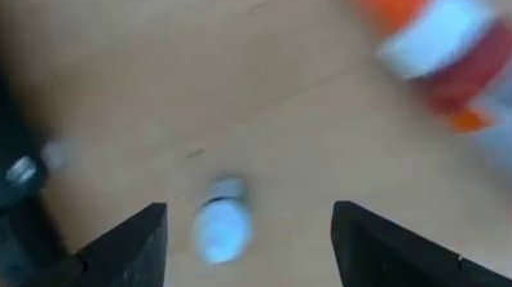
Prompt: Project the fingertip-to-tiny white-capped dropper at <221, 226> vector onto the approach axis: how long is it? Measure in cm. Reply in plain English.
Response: Only counting the approach direction, the tiny white-capped dropper at <221, 226> is forward of the fingertip plane by 3.3 centimetres.

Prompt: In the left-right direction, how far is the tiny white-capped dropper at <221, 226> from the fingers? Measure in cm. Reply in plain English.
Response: In the left-right direction, the tiny white-capped dropper at <221, 226> is displaced from the claw by 0.2 centimetres left.

